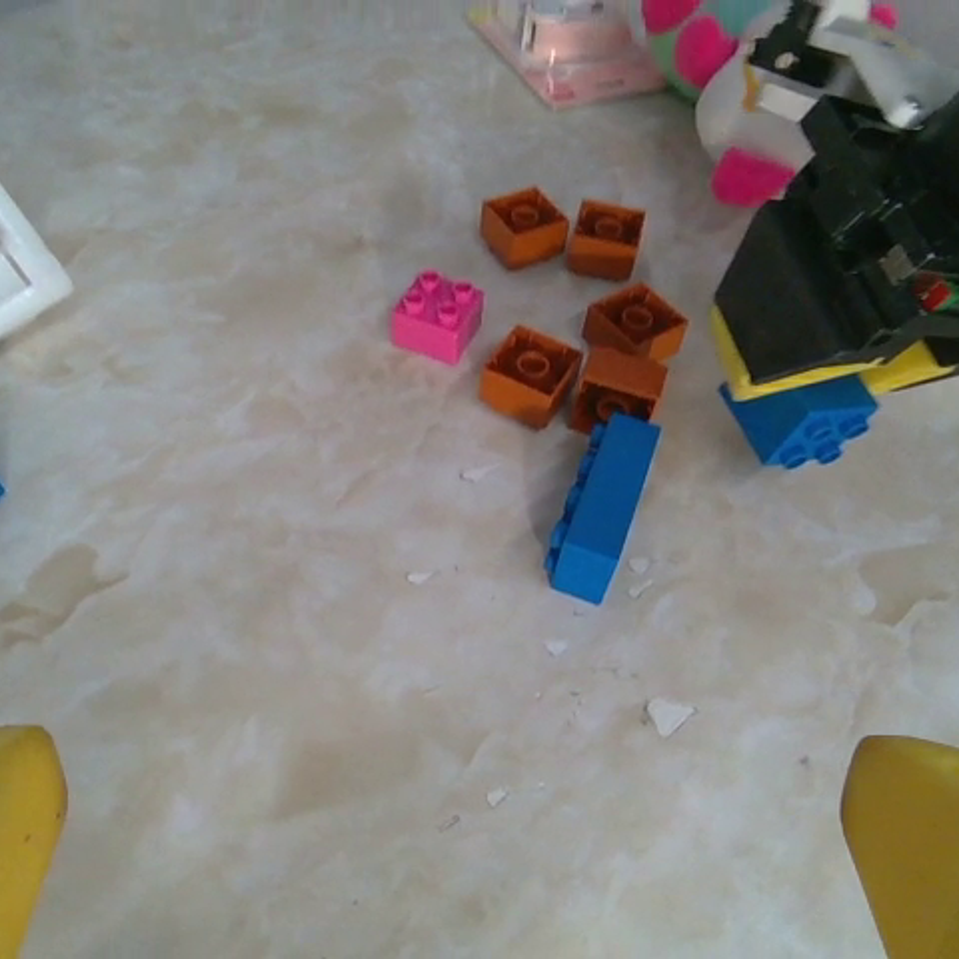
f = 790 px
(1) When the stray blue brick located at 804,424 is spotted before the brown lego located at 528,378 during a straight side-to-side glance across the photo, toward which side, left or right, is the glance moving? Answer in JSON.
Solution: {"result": "left"}
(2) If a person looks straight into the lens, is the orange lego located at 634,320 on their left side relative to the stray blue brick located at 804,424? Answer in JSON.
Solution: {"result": "no"}
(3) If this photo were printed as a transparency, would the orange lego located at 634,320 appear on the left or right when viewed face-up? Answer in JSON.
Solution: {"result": "right"}
